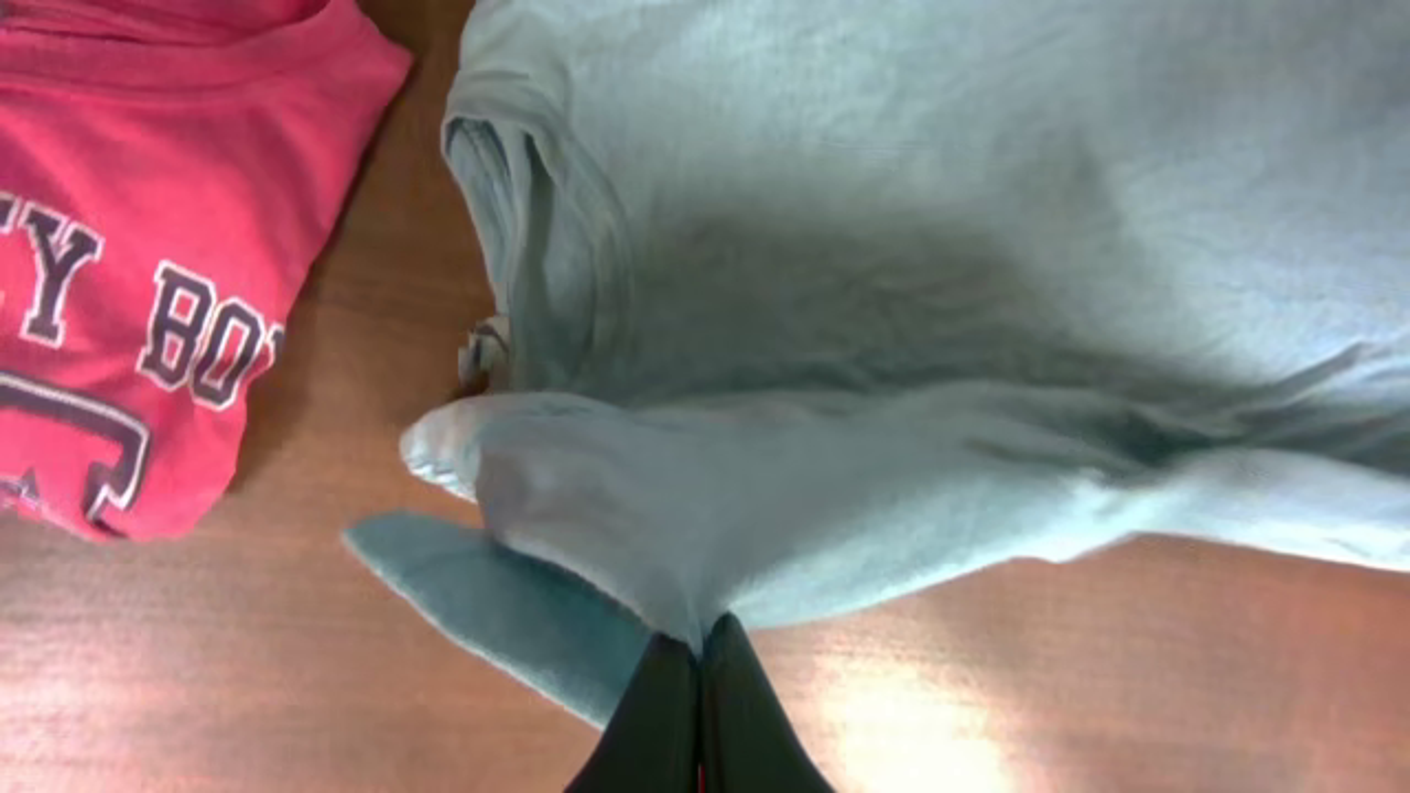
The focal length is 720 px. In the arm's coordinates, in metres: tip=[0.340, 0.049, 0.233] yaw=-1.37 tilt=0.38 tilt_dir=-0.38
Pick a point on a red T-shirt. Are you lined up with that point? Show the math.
Red T-shirt: pixel (192, 106)
Going straight down, the gripper lands at: (591, 401)
Error right in the picture ≈ -0.138 m
Error up in the picture ≈ 0.113 m
Picture right, in the arm's axes = (cos(yaw), sin(yaw)) = (cos(-1.37), sin(-1.37)) = (0.199, -0.980)
Picture up, in the arm's axes = (-sin(yaw), cos(yaw)) = (0.980, 0.199)
Move = error right × picture right + error up × picture up = -0.138 × (0.199, -0.980) + 0.113 × (0.980, 0.199) = (0.083, 0.158) m
Target = tip + move = (0.340, 0.049) + (0.083, 0.158) = (0.423, 0.207) m
Length of the move = √(0.083² + 0.158²) = 0.178 m
Lined up (within 0.02 m)? 0.178 ≥ 0.02, so no
